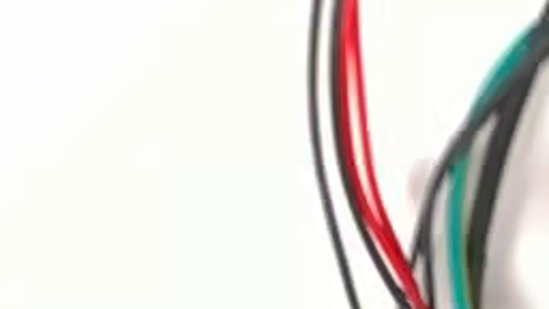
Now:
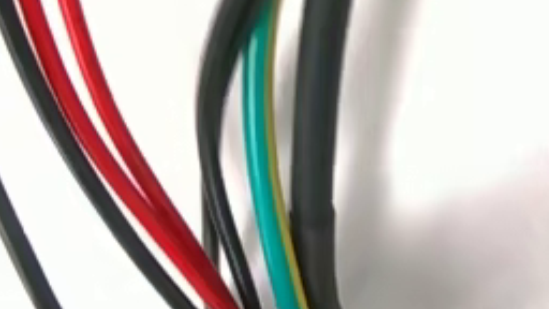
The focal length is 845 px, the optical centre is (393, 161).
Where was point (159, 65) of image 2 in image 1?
[395, 176]
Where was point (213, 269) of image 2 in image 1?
[421, 291]
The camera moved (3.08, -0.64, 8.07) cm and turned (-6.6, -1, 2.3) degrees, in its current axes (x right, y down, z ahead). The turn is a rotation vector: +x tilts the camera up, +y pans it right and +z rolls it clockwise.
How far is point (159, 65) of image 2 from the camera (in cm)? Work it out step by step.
In image 1: (395, 176)
Lens distortion: small
Without the rotation = (395, 176) rotated by (6.6, 1, -2.3) degrees = (408, 78)
Disparity in x = 408 − 159 = 249 px
Pixels from centre = 408 − 393 = 15 px
Depth = (focal length × move right − pixels from centre × move ahead) ÷ disparity = (845 × 3.08 − 15 × 8.07) ÷ 249 = (2602.6 − 121.05) ÷ 249 = 2481.55 ÷ 249 = 10.0 cm
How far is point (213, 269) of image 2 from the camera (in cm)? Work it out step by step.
In image 1: (421, 291)
Lens distortion: small
Without the rotation = (421, 291) rotated by (6.6, 1, -2.3) degrees = (439, 191)
Disparity in x = 439 − 213 = 226 px
Pixels from centre = 439 − 393 = 46 px
Depth = (focal length × move right − pixels from centre × move ahead) ÷ disparity = (845 × 3.08 − 46 × 8.07) ÷ 226 = (2602.6 − 371.22) ÷ 226 = 2231.38 ÷ 226 = 9.9 cm
